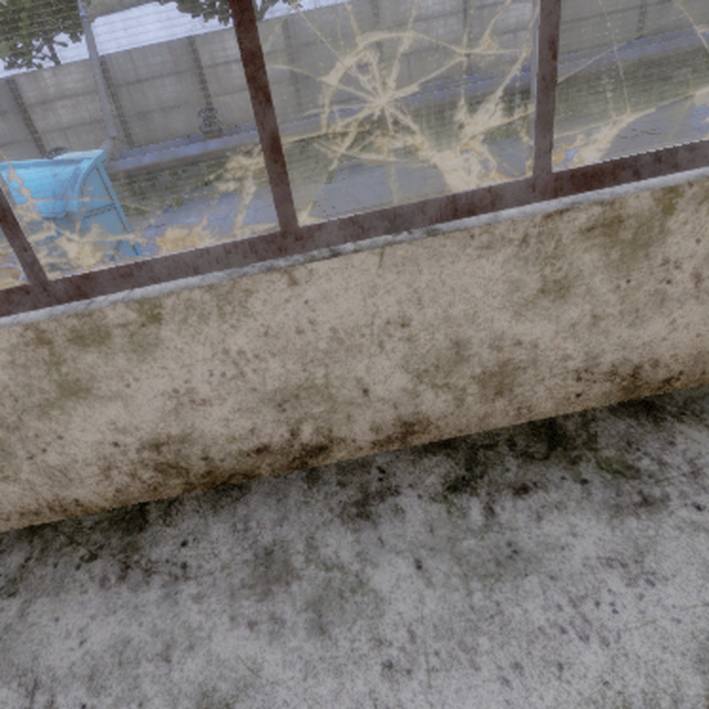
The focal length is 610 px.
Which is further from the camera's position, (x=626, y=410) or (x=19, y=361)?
(x=626, y=410)

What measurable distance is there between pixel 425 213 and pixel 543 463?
936mm

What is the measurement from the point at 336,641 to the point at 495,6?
73.0 feet

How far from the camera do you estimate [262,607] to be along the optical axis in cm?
176

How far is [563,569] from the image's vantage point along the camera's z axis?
1.74 metres

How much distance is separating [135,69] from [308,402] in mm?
20473

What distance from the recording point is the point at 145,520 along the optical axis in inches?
81.8

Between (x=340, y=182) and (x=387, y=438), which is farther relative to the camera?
(x=340, y=182)

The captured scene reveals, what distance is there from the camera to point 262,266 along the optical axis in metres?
1.75

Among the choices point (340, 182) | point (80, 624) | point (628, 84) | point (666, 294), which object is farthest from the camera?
point (628, 84)

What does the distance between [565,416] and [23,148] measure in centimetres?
2216

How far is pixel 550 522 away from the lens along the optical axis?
188 cm

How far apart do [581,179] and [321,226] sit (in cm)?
74

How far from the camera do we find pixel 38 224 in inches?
517

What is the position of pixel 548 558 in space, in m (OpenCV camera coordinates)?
(0.55, 0.59, 1.78)

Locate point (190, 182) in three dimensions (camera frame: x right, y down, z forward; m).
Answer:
(-5.28, -5.47, 19.18)

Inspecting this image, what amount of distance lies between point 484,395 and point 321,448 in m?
0.60

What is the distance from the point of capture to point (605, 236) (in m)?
1.83

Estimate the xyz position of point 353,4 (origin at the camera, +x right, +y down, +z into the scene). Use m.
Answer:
(-0.09, -10.87, 19.12)

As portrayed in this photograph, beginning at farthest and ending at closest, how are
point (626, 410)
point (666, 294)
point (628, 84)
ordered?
1. point (628, 84)
2. point (626, 410)
3. point (666, 294)

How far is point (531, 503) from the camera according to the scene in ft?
6.37

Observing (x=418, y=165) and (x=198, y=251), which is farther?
(x=418, y=165)

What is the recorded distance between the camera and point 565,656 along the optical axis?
155cm
